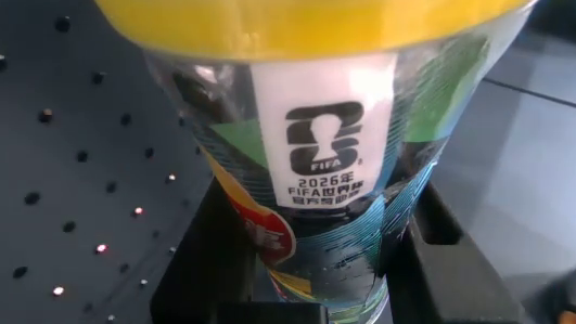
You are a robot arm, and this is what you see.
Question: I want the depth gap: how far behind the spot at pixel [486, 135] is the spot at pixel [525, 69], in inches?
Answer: 2.2 in

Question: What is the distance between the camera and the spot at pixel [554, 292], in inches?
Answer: 8.8 in

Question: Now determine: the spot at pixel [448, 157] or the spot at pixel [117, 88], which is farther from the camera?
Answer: the spot at pixel [448, 157]

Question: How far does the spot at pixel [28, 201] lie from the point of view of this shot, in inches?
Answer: 5.3 in

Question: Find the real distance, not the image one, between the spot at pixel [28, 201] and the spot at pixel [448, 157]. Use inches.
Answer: 11.3 in

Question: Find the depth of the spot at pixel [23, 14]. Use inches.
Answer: 4.3 in

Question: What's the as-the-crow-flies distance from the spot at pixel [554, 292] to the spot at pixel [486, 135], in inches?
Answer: 5.4 in

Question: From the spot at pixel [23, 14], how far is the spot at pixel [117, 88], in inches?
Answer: 1.7 in

